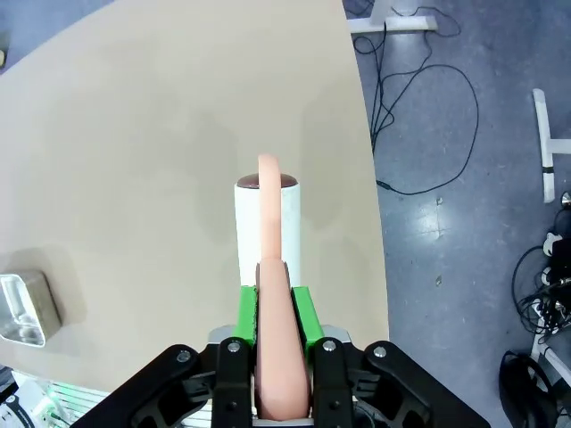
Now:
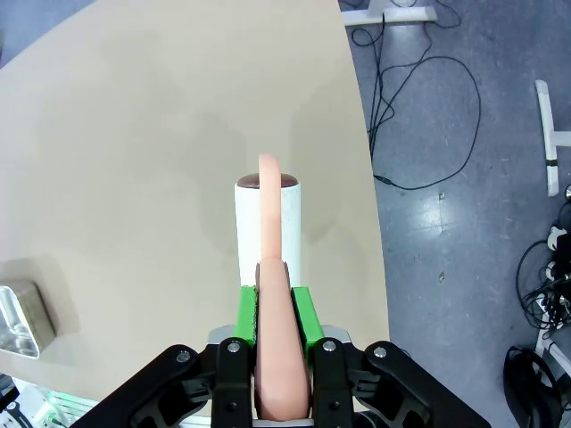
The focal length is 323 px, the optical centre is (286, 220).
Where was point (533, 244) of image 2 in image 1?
[529, 250]
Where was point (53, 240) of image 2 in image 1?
[65, 230]
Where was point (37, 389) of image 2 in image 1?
[37, 383]
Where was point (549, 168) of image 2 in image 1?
[545, 176]
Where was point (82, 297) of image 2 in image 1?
[90, 286]
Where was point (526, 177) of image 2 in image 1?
[523, 184]
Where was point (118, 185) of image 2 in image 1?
[132, 178]
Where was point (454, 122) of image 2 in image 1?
[452, 129]
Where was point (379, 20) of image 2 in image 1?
[381, 28]
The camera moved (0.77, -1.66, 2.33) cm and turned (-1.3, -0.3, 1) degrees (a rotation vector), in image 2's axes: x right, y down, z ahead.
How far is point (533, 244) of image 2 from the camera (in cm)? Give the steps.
Same point in image 1: (529, 250)
Lens distortion: too large to triangulate
Estimated depth ≈ 107.2 cm
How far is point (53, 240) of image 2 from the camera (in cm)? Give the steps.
Same point in image 1: (65, 230)
Lens distortion: too large to triangulate
Estimated depth ≈ 37.9 cm
